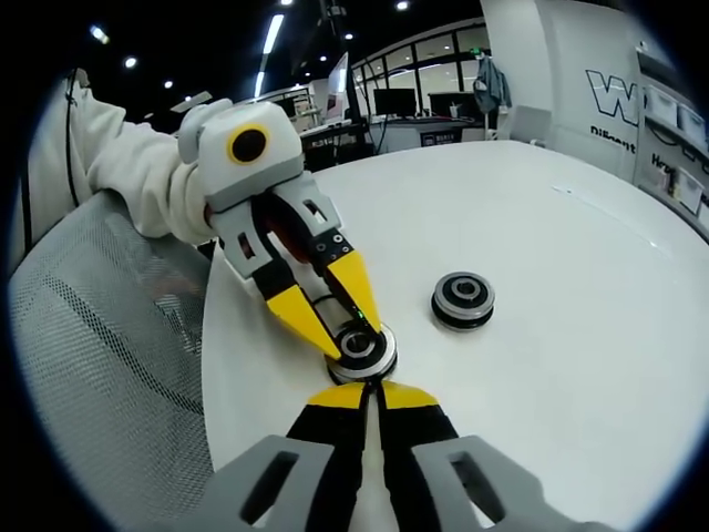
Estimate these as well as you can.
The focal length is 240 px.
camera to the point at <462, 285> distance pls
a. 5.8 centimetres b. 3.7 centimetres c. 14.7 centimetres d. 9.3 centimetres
c
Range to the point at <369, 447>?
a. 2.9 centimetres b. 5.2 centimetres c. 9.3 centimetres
c
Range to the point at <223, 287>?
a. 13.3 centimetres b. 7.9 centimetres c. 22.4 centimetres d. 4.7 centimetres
c
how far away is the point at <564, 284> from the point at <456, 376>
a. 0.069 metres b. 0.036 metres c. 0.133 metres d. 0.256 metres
c
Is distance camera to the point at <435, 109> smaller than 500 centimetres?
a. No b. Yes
b
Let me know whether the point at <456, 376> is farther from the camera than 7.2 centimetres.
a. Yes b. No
a
